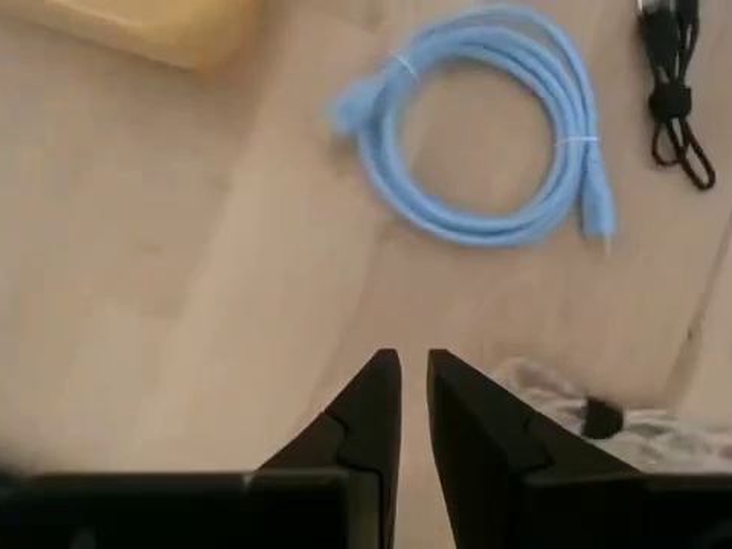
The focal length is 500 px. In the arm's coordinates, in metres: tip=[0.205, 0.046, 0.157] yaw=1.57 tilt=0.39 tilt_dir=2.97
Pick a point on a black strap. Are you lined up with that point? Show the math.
Black strap: at (668, 52)
Going straight down, the gripper lands at: (364, 324)
Error right in the picture ≈ 0.172 m
Error up in the picture ≈ 0.152 m
Picture right, in the arm's axes = (cos(yaw), sin(yaw)) = (cos(1.57), sin(1.57)) = (0.001, 1.000)
Picture up, in the arm's axes = (-sin(yaw), cos(yaw)) = (-1.000, 0.001)
Move = error right * picture right + error up * picture up = 0.172 * (0.001, 1.000) + 0.152 * (-1.000, 0.001) = (-0.152, 0.172) m
Target = tip + move = (0.205, 0.046) + (-0.152, 0.172) = (0.053, 0.218) m
Length of the move = sqrt((-0.152)^2 + 0.172^2) = 0.230 m
Lined up (within 0.02 m)? 0.230 >= 0.02, so no
